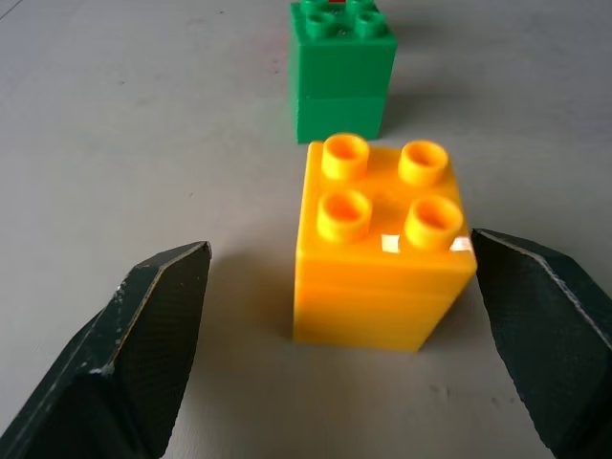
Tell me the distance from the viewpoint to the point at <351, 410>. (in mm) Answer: Close to 84 millimeters.
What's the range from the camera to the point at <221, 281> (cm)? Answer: Looks like 10.2 centimeters.
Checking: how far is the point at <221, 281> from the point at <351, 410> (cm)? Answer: 4.6 centimeters
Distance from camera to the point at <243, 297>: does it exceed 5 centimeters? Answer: yes
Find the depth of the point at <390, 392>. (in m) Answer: About 0.086 meters.
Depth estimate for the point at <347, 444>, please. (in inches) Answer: Its depth is about 3.1 inches.
